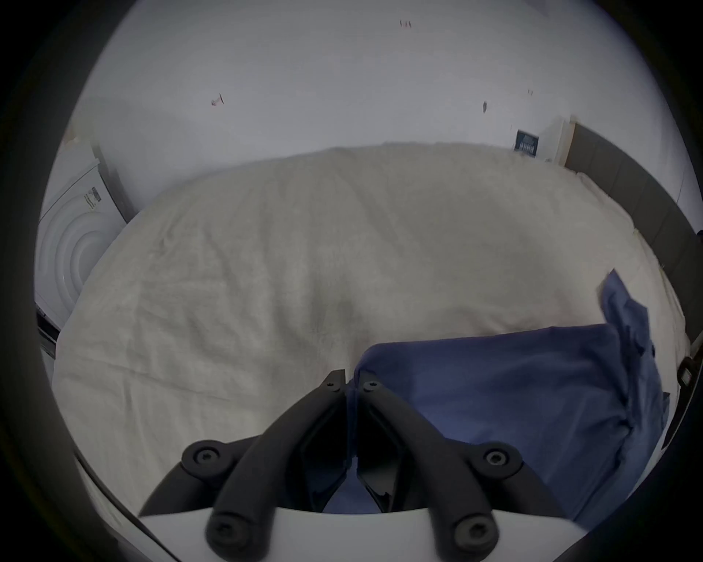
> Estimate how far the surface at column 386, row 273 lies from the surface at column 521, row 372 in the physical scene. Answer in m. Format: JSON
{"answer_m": 0.162}
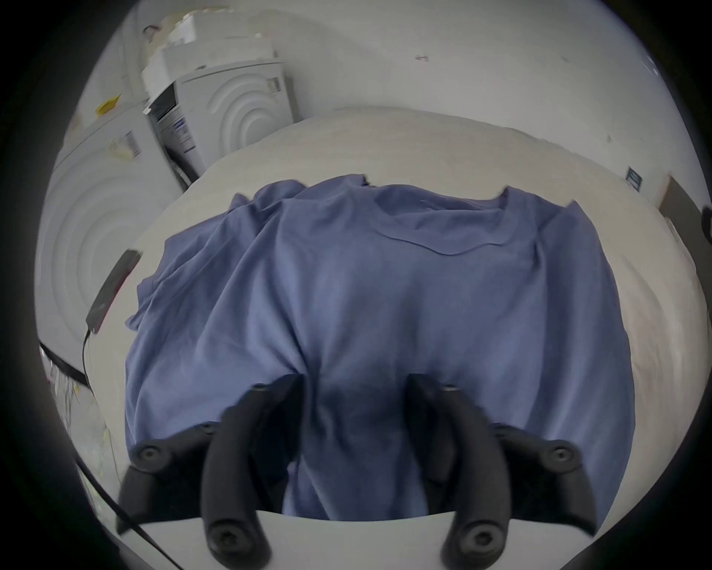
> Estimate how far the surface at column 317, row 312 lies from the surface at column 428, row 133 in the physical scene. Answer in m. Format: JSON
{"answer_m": 0.501}
